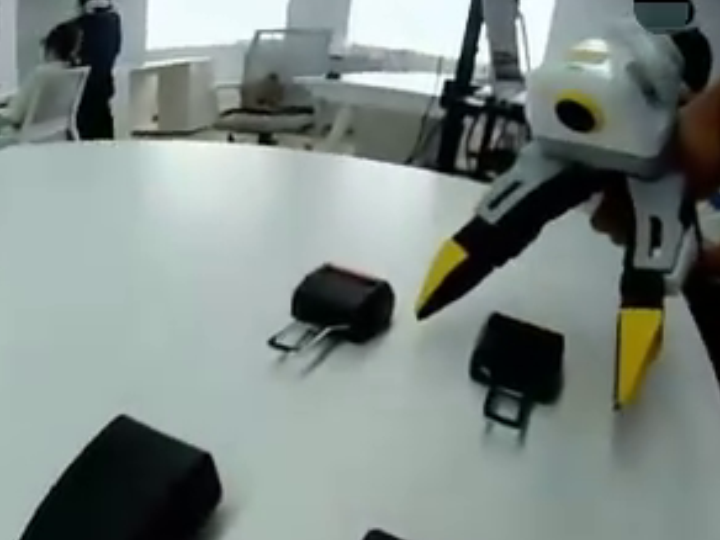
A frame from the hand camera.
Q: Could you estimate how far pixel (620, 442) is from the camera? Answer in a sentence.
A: It's 9.7 inches away.
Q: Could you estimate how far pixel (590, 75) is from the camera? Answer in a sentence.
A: It's 9.3 inches away.
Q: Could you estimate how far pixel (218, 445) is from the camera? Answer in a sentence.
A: It's 8.6 inches away.
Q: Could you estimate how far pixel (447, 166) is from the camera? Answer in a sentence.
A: It's 43.6 inches away.
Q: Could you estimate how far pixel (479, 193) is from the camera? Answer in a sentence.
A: It's 24.9 inches away.
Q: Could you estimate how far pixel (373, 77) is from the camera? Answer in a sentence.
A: It's 92.3 inches away.
